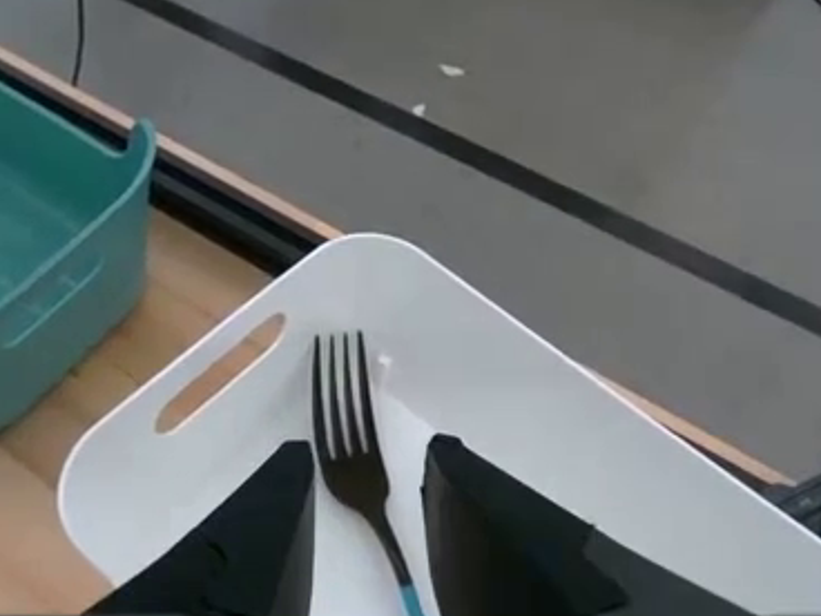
Q: Along the line the hand is pointing, how far ahead of the fingertips does the dark-looking fork lie? Round it.
A: 14 cm
